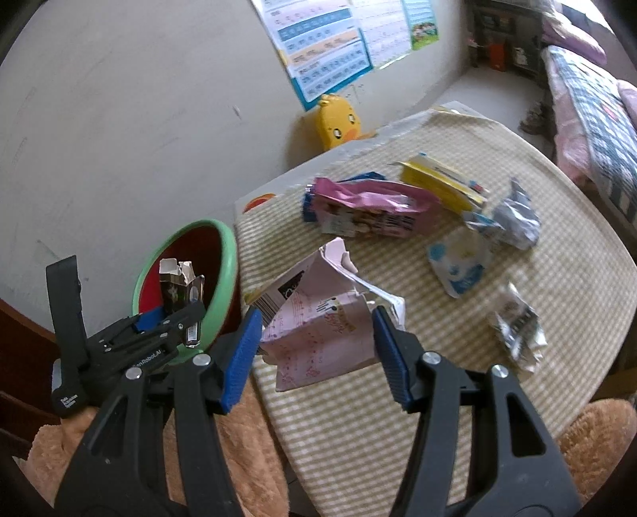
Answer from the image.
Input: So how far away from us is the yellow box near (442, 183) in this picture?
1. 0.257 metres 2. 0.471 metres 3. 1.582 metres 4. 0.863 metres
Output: 1.
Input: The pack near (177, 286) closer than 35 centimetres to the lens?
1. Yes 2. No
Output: 1.
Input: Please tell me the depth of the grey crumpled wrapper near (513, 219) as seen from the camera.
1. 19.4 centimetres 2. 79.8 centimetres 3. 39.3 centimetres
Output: 1.
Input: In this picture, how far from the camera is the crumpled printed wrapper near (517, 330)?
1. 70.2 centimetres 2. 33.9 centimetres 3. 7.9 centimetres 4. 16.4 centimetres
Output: 4.
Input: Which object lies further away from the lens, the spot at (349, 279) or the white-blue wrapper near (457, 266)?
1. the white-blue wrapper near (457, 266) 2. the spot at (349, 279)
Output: 1.
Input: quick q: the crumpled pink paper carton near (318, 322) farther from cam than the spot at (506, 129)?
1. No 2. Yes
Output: 1.
